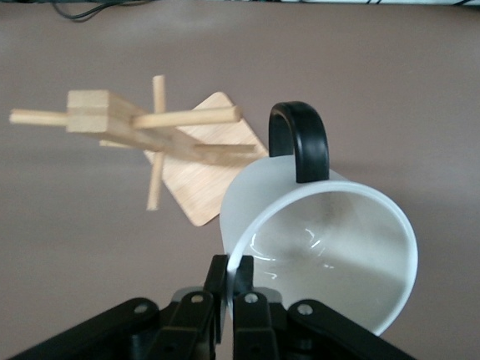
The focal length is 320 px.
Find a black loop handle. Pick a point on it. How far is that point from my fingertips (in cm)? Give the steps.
Where the fingertips would meet: at (231, 285), depth ≈ 16.4 cm
Black loop handle: at (299, 139), depth ≈ 13.9 cm
Ahead = object depth − fingertip depth = 13.9 − 16.4 = -2.5 cm
Right of the fingertips ≈ 3.0 cm
Down from the fingertips ≈ -7.2 cm
Straight-line distance = √(ahead² + right² + down²) = √((-2.5)² + 3.0² + (-7.2)²) = 8.2 cm
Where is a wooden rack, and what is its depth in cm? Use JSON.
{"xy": [133, 125], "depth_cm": 21.9}
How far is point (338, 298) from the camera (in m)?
0.186
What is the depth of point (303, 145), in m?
0.138
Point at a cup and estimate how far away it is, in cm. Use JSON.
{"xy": [316, 252], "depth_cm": 21.8}
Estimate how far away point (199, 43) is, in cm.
53.9
